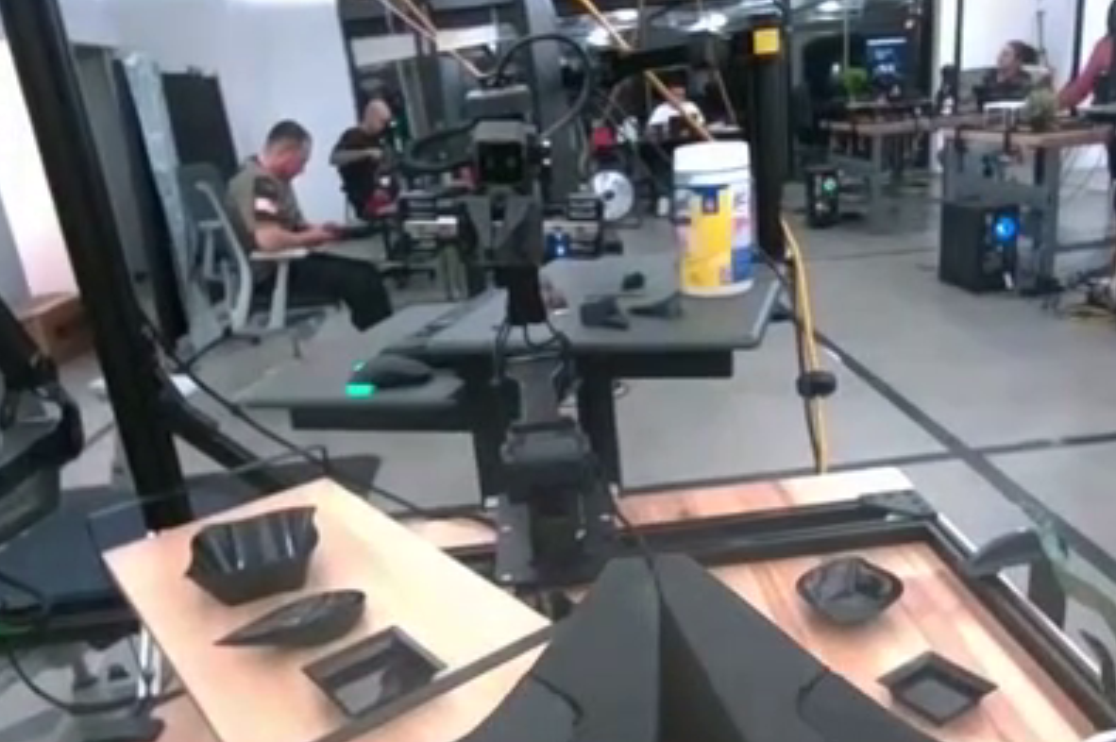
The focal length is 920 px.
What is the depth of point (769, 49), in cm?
140.0
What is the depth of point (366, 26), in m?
5.328
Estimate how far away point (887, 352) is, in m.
4.272
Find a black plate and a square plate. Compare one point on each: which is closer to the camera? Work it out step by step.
Black plate: at (380, 669), depth ≈ 51.8 cm
Square plate: at (941, 689), depth ≈ 68.5 cm
Comparison: 51.8 < 68.5
Closer to the camera: black plate
